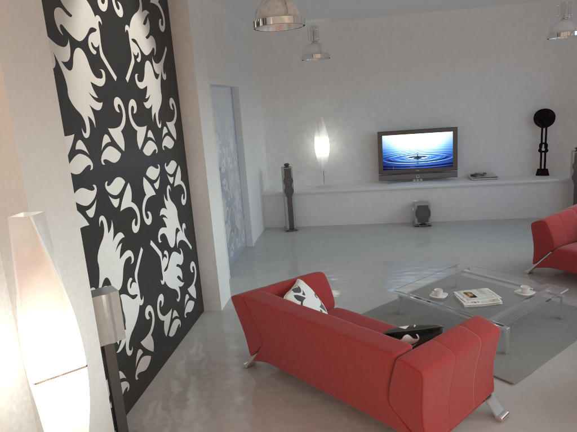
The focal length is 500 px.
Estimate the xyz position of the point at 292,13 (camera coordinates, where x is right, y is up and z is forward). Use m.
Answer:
(0.03, 1.40, 3.46)

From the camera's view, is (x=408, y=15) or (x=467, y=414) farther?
(x=408, y=15)

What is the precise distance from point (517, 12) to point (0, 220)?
27.9ft

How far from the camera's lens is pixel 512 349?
422 cm

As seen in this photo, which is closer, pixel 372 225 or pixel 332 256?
pixel 332 256

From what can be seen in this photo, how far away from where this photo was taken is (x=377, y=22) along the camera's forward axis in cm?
860

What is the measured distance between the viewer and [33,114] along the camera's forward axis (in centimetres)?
248

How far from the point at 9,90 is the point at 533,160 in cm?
853

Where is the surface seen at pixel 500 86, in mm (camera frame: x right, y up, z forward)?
(3634, 2225, 8560)

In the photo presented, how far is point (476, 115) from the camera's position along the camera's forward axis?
8.72 metres

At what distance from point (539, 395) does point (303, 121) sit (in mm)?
6525

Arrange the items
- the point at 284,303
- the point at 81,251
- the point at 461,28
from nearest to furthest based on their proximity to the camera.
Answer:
the point at 81,251
the point at 284,303
the point at 461,28

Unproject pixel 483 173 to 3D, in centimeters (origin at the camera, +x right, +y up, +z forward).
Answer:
(338, 74, 865)

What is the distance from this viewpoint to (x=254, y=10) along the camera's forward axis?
7.12 metres

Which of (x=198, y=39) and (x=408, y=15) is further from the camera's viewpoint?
(x=408, y=15)

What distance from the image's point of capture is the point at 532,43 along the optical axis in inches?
328

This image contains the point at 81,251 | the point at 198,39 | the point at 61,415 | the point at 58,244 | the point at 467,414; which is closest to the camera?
the point at 61,415

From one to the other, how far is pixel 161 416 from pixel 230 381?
0.62 m

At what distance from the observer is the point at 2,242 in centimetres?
248

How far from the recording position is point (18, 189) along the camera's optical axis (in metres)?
2.40

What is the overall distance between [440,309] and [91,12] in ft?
12.3

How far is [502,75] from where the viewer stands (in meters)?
8.51

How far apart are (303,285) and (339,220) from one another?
4838 mm
